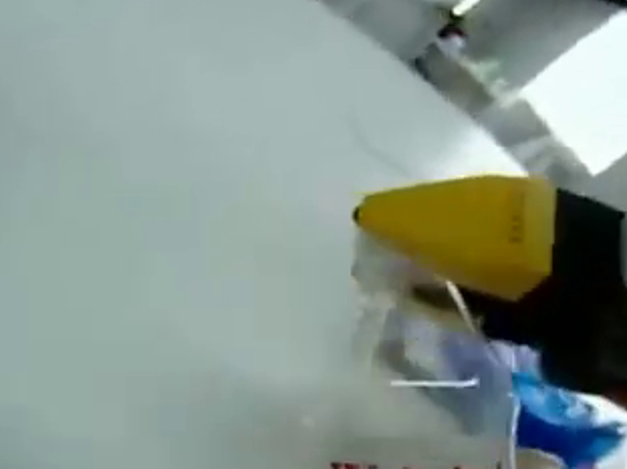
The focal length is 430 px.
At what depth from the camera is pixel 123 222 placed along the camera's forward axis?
0.18 metres

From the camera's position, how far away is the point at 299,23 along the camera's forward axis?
0.60 meters

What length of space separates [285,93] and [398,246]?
320 mm

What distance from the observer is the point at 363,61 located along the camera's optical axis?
2.203ft

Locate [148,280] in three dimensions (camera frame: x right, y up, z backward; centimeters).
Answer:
(-7.0, -1.7, -17.1)

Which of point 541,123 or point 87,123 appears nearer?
point 87,123

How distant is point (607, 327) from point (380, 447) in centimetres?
5.9

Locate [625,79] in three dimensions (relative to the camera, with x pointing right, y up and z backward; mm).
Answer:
(2555, 1519, -2832)

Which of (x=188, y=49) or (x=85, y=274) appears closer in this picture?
(x=85, y=274)

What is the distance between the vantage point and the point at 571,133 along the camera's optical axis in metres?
3.12

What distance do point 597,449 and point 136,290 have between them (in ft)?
0.95

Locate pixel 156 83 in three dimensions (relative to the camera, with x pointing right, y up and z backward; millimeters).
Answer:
(-110, 107, -271)

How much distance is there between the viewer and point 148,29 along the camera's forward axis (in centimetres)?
31.8

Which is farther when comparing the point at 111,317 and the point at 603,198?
the point at 603,198

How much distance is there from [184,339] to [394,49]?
1.24 metres

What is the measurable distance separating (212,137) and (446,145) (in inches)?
18.18

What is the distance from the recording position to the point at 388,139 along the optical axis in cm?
47.2

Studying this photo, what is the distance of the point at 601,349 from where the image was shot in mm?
82

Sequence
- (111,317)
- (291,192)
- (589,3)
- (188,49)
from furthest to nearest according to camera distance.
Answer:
(589,3)
(188,49)
(291,192)
(111,317)

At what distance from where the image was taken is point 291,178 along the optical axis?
0.957 feet

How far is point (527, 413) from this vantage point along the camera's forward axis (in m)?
0.20

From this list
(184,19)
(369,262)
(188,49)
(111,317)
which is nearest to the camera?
(369,262)

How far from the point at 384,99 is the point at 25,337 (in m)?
0.54
